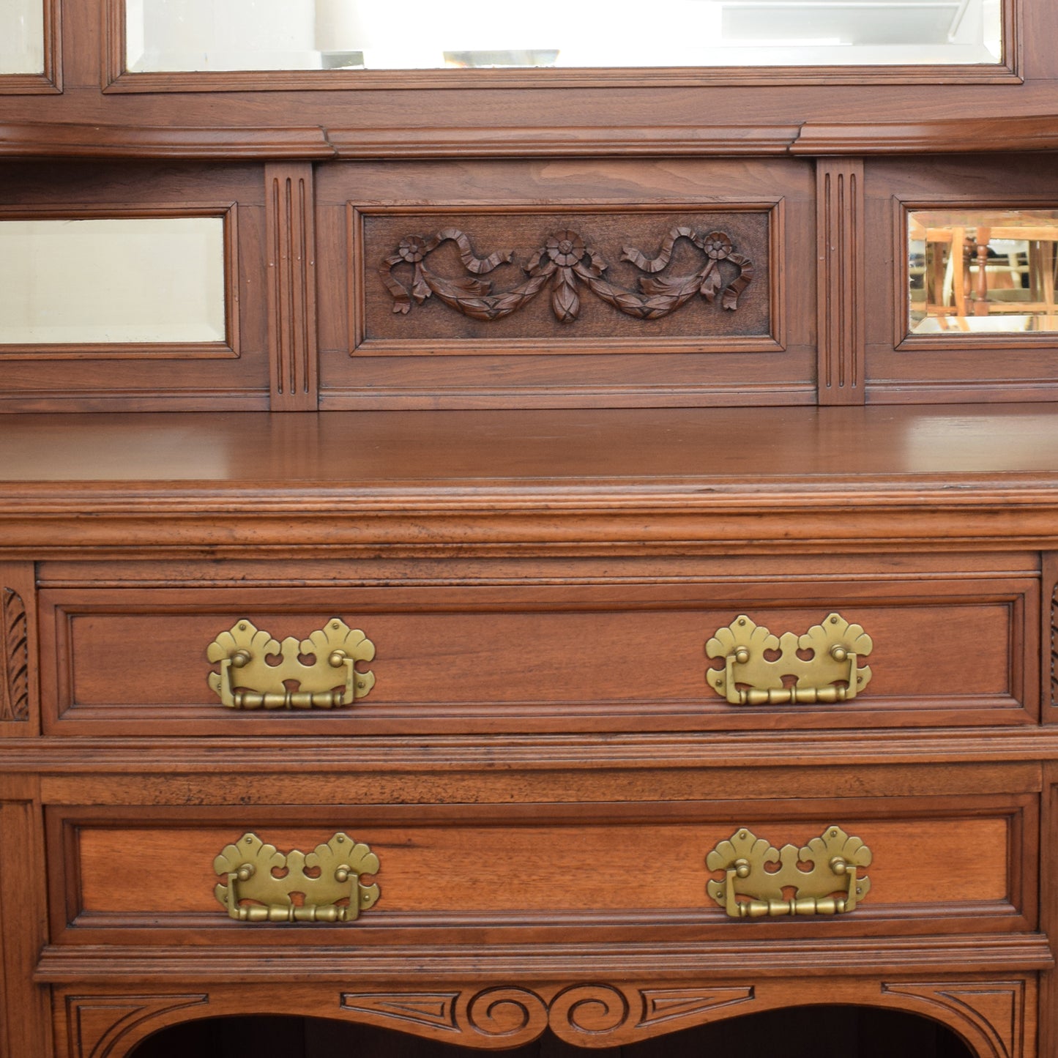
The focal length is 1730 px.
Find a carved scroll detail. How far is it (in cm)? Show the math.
Pixel: (545, 1012)
Edges: (342, 1008), (751, 999)
Size in the image = sqrt((751 - 342)^2 + (1008 - 999)^2) = 409 px
Actual size ≈ 29.3 cm
Depth = focal length * actual size / size in the image = 1730 * 29.3 / 409 = 123.9 cm
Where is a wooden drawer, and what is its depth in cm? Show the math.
Pixel: (558, 646)
Edges: (47, 660), (1032, 638)
Size in the image = sqrt((1032 - 47)^2 + (660 - 638)^2) = 985 px
Actual size ≈ 69.3 cm
Depth = focal length * actual size / size in the image = 1730 * 69.3 / 985 = 121.7 cm
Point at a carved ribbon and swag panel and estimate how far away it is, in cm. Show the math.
Pixel: (566, 280)
Edges: (360, 276), (769, 276)
Size in the image = 769 - 360 = 409 px
Actual size ≈ 38.8 cm
Depth = focal length * actual size / size in the image = 1730 * 38.8 / 409 = 164.1 cm
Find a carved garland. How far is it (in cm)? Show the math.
Pixel: (567, 275)
Edges: (383, 278), (751, 275)
Size in the image = sqrt((751 - 383)^2 + (278 - 275)^2) = 368 px
Actual size ≈ 34.8 cm
Depth = focal length * actual size / size in the image = 1730 * 34.8 / 368 = 163.6 cm
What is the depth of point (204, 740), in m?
1.217
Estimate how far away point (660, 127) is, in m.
1.613
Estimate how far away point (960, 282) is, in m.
1.647
